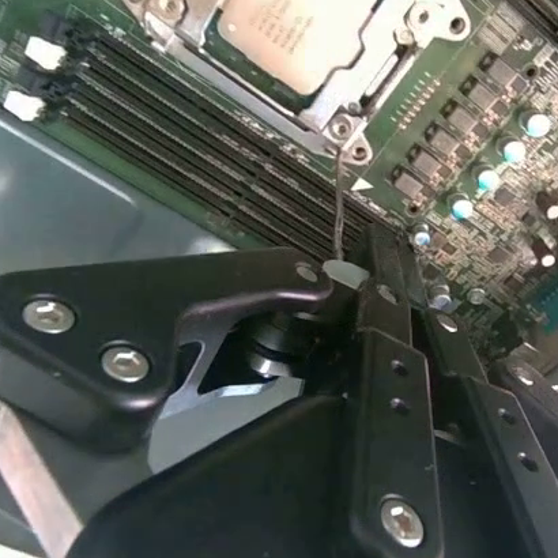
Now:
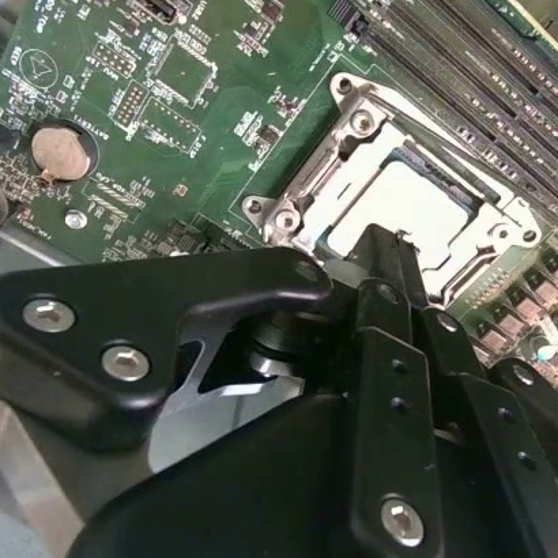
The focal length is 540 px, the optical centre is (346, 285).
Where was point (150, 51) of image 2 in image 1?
out of view
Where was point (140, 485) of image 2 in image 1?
on the gripper
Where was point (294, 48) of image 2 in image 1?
out of view
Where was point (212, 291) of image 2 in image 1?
on the gripper
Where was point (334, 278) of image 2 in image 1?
on the gripper
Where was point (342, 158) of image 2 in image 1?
out of view
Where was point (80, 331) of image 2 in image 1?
on the gripper
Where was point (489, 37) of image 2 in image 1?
out of view
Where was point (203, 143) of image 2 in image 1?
out of view
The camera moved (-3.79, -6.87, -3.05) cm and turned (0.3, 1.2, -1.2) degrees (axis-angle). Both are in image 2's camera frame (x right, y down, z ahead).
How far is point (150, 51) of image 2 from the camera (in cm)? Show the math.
In image 1: out of view, so can't triangulate
Estimated depth: about 18.1 cm
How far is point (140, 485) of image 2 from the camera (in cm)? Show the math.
In image 1: it moves with the camera, so can't triangulate
Estimated depth: about 6.2 cm
